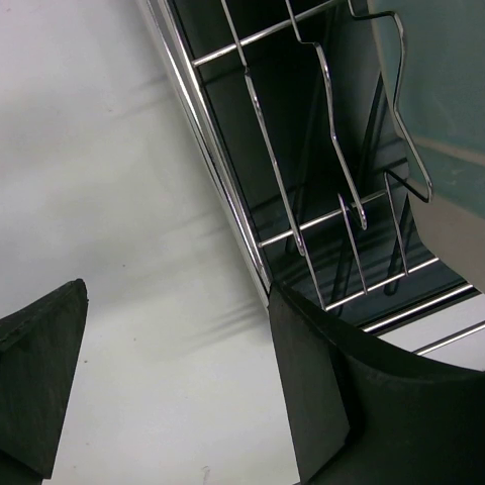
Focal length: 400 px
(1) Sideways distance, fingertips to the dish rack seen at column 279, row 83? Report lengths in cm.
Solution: 5.9 to the right
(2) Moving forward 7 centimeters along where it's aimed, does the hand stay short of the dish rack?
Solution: Yes
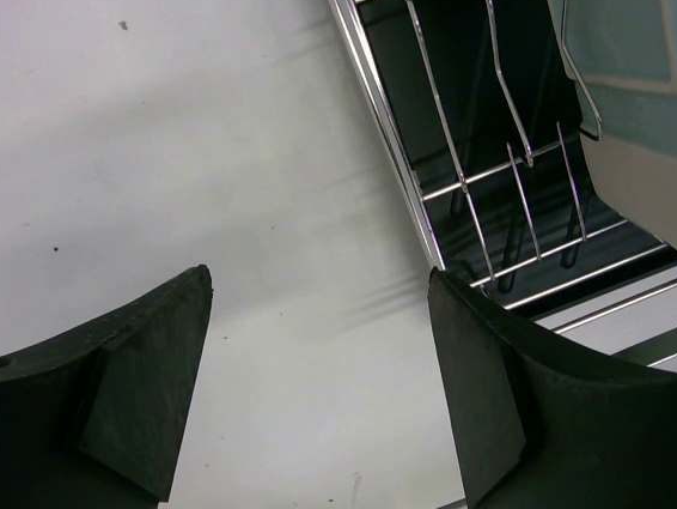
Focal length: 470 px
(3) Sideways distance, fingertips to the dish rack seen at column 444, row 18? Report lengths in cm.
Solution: 6.7 to the right
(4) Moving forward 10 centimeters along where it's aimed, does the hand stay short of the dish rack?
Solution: Yes
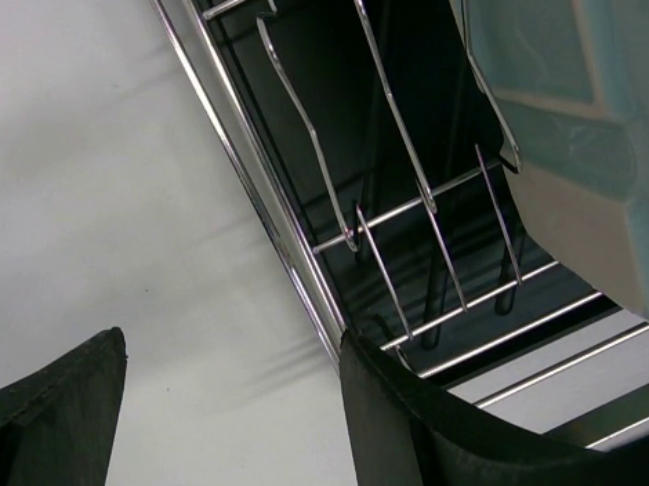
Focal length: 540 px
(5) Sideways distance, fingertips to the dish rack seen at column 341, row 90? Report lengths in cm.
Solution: 4.8 to the right
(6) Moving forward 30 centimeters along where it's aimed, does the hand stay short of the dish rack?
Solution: No
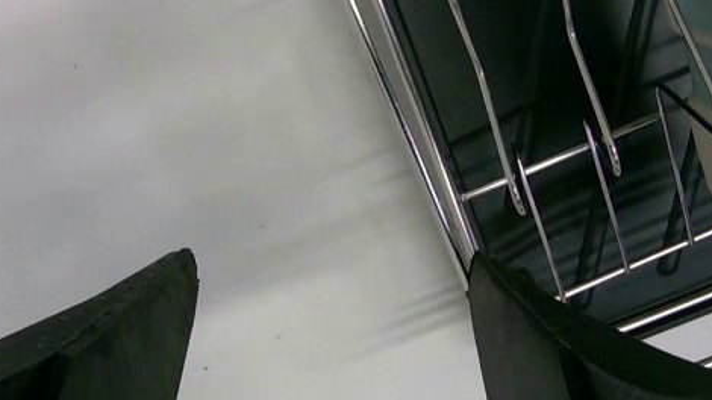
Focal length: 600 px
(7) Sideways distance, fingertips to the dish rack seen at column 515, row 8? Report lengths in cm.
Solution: 7.3 to the right
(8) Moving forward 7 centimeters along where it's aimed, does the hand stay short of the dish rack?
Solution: Yes
